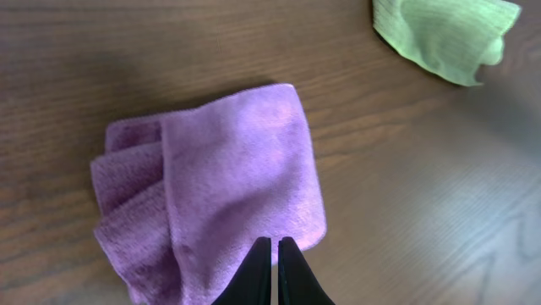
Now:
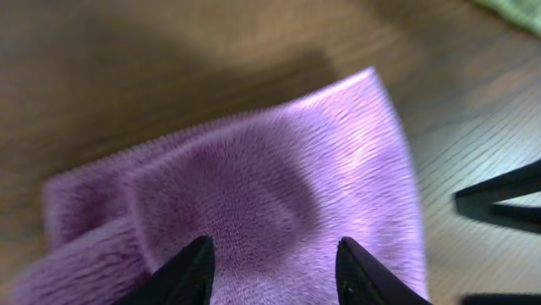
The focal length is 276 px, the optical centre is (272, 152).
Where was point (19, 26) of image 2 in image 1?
[166, 54]
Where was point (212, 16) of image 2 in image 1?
[254, 56]
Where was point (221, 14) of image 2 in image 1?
[259, 55]
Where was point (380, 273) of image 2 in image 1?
on the gripper
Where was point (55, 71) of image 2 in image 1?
[181, 75]
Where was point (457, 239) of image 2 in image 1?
[396, 192]
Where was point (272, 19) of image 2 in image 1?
[285, 60]
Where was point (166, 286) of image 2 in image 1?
on the gripper
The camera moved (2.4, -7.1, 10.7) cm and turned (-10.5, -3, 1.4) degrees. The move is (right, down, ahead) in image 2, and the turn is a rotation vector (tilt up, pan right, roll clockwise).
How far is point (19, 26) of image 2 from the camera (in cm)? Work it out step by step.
In image 1: (166, 54)
Lens distortion: small
Corrected for the turn = (166, 54) rotated by (10.5, 3, -1.4) degrees = (171, -2)
Disparity in x = 171 - 19 = 152 px
Pixels from centre = 171 - 272 = -101 px
Depth = (focal length × move right - pixels from centre × move ahead) / disparity = (276 × 2.4 - (-101) × 10.7) / 152 = (662.4 - (-1080.7)) / 152 = 1743.1 / 152 = 11.5 cm
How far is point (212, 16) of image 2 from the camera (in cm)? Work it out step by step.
In image 1: (254, 56)
Lens distortion: small
Corrected for the turn = (254, 56) rotated by (10.5, 3, -1.4) degrees = (264, -5)
Disparity in x = 264 - 212 = 52 px
Pixels from centre = 264 - 272 = -8 px
Depth = (focal length × move right - pixels from centre × move ahead) / disparity = (276 × 2.4 - (-8) × 10.7) / 52 = (662.4 - (-85.6)) / 52 = 748 / 52 = 14.4 cm
